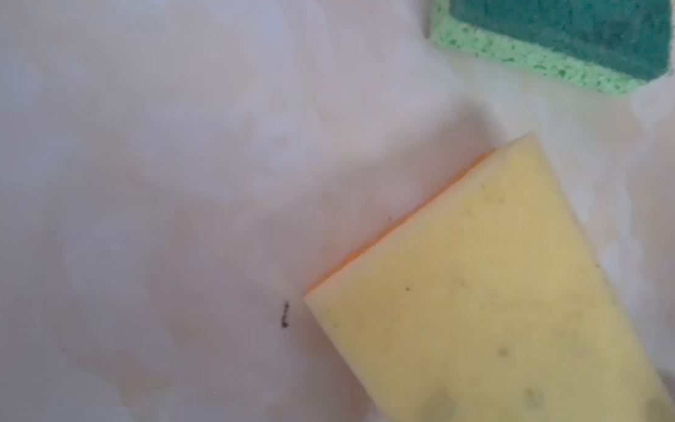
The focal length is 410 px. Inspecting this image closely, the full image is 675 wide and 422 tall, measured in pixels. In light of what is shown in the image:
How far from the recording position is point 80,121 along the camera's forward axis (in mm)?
102

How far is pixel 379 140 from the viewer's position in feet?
0.374

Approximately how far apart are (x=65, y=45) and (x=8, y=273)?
0.047m

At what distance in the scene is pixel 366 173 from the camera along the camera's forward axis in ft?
0.370

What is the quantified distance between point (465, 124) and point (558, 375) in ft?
0.230

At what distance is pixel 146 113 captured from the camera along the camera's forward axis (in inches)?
4.12

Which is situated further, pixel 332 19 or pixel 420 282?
pixel 332 19

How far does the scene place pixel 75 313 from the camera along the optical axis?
9.9 centimetres

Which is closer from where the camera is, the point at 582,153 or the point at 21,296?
the point at 21,296

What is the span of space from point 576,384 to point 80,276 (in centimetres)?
12.2

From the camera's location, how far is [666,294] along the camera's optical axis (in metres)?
0.130

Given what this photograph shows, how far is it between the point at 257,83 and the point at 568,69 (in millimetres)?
89

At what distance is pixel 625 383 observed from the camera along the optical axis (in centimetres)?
10.0

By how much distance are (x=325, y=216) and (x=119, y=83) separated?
0.053 metres

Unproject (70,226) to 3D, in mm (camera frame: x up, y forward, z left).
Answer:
(-4, 100, 57)

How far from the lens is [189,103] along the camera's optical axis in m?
0.106

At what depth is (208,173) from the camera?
10.6cm

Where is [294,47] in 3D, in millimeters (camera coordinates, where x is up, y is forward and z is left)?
(38, 112, 10)

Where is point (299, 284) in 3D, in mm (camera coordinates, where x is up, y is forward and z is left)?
(-18, 107, 9)

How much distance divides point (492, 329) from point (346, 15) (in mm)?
85

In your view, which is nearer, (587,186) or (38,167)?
(38,167)
